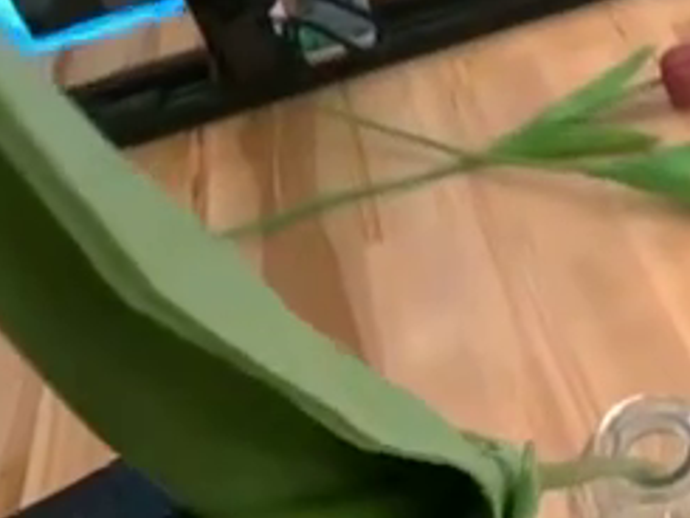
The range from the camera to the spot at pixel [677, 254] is 43.5 cm.
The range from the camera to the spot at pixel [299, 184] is 57.9 cm.
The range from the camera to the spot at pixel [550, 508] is 36.3 cm.
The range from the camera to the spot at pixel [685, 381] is 38.1 cm.
